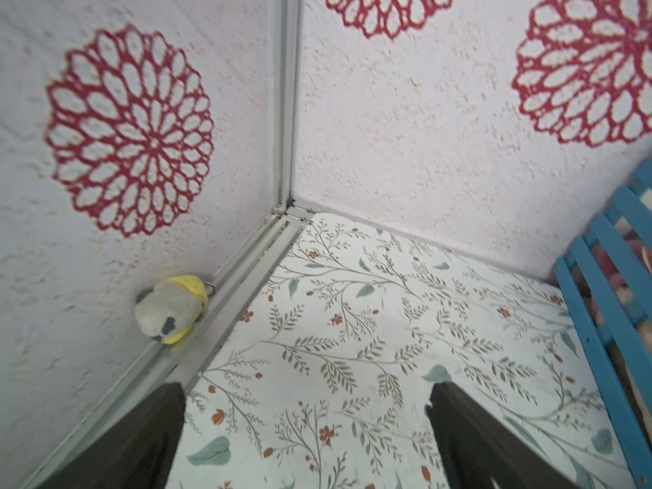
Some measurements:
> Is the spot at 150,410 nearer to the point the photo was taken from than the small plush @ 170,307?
Yes
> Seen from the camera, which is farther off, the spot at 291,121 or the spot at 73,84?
The spot at 291,121
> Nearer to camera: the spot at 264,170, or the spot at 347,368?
The spot at 347,368
